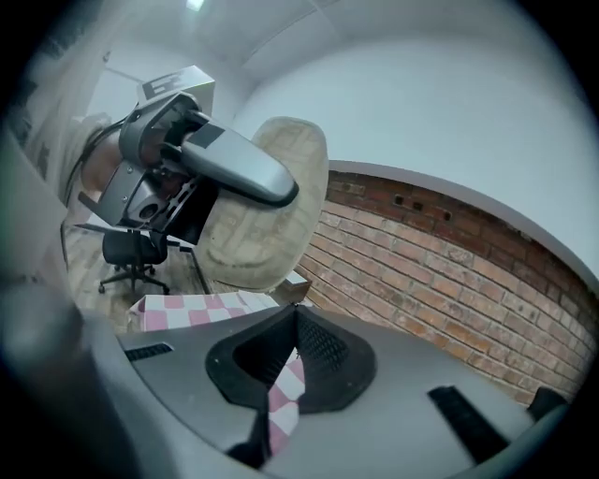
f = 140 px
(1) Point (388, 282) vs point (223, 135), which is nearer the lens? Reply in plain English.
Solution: Of point (388, 282) and point (223, 135), the lower depth value goes to point (223, 135).
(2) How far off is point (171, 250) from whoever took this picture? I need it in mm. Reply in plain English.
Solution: The camera is separated from point (171, 250) by 1842 mm.
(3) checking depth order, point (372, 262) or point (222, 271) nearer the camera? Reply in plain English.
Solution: Depth-wise, of point (372, 262) and point (222, 271), the nearer is point (222, 271).
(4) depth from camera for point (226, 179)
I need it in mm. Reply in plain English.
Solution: Measured from the camera, point (226, 179) is 98 mm away.
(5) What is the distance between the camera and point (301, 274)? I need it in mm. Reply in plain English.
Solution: The depth of point (301, 274) is 695 mm.
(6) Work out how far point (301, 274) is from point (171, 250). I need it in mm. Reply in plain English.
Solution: A string stretched from point (301, 274) to point (171, 250) would measure 2410 mm.
